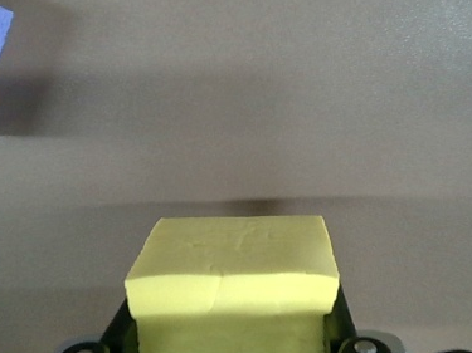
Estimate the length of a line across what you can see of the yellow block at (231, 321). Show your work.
Actual size ~ 5.0 cm
Edge pixels: (137, 321), (321, 321)
Size in pixels = 321 - 137 = 184 px
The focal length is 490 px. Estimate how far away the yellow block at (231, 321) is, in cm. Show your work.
Depth = focal length * actual size / size in pixels = 490 * 5.0 / 184 = 13.3 cm
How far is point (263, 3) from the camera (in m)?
0.213
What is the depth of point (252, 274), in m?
0.129
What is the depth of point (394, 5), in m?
0.212
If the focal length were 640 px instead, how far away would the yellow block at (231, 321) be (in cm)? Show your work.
Depth = focal length * actual size / size in pixels = 640 * 5.0 / 184 = 17.4 cm
